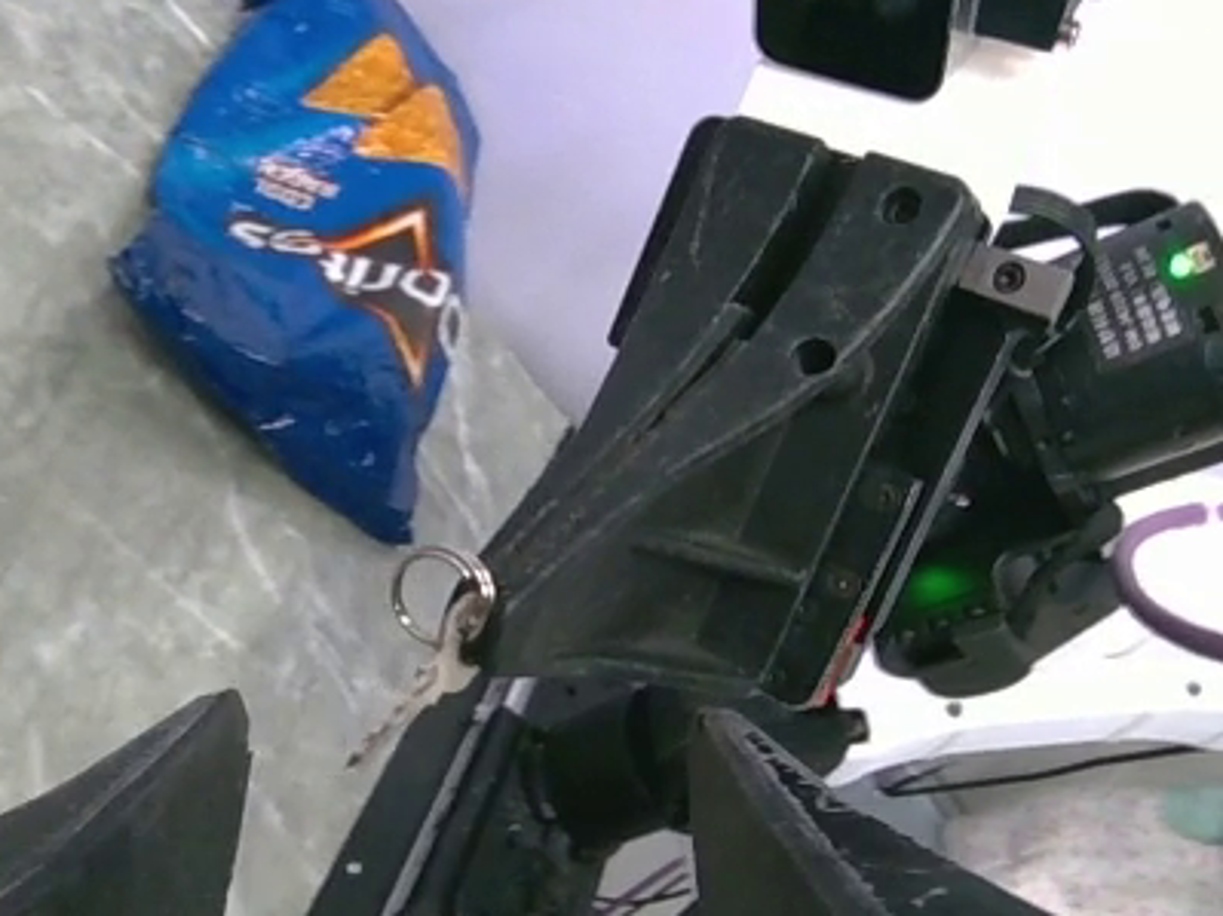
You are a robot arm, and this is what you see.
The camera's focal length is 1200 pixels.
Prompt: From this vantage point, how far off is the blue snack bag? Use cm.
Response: around 51.8 centimetres

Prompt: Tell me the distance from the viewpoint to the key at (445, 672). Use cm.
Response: around 17.6 centimetres

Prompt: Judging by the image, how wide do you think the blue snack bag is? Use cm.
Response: around 14.4 centimetres

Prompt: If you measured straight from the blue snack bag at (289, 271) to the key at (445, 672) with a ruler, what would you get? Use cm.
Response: around 38.3 centimetres

